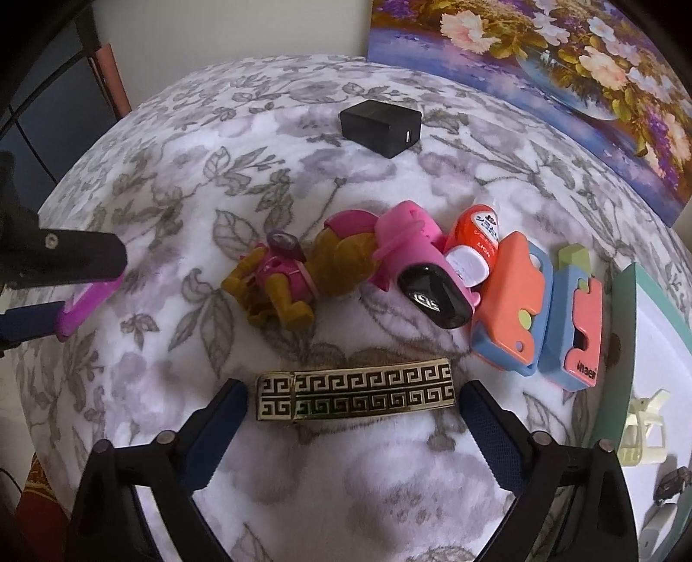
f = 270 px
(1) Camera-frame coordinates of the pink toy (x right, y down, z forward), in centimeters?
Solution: (2.0, -1.6, 7.9)
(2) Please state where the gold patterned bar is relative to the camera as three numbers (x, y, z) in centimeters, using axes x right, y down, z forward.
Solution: (0.2, 3.8, 10.7)
